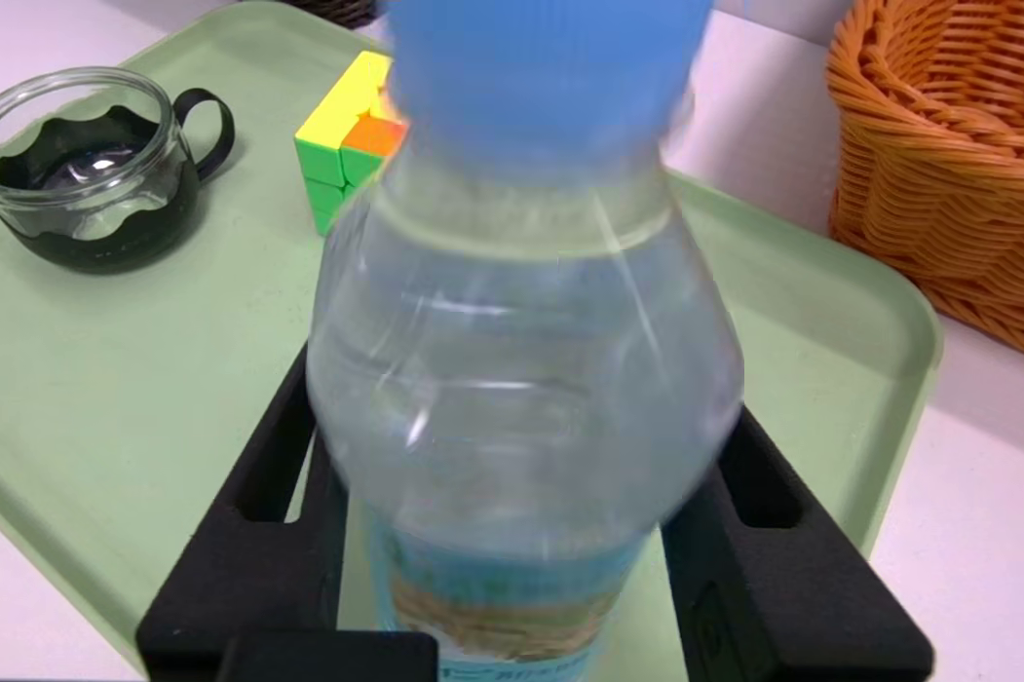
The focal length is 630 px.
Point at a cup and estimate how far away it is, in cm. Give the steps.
Pixel: (49, 120)
Edges: (66, 266), (113, 68)
Apparent size = √((113 - 66)² + (266 - 68)²) = 204 px
True size ≈ 8.4 cm
Depth = focal length × true size / apparent size = 630 × 8.4 / 204 = 25.9 cm
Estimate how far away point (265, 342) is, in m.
0.24
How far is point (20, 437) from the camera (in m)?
0.22
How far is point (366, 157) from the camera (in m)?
0.22
